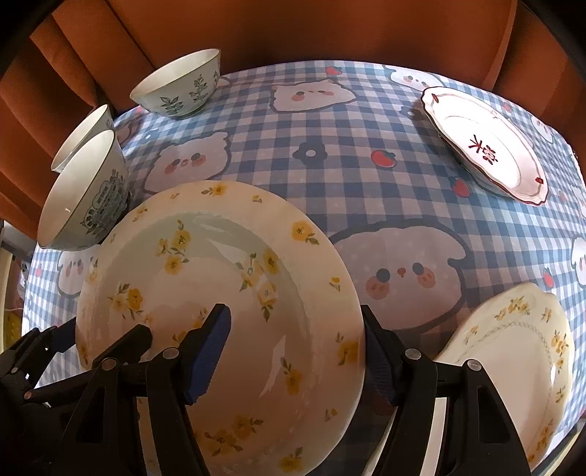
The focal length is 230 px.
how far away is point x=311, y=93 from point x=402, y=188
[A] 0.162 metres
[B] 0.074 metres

[A]

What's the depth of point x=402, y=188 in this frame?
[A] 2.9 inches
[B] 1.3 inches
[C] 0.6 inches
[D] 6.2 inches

[D]

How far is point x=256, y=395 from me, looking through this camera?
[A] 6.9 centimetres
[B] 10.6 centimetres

[B]

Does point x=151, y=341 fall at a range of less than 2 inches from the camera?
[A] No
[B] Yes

[A]

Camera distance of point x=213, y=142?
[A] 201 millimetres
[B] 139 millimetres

[A]

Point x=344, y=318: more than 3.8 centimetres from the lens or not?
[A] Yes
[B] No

[A]

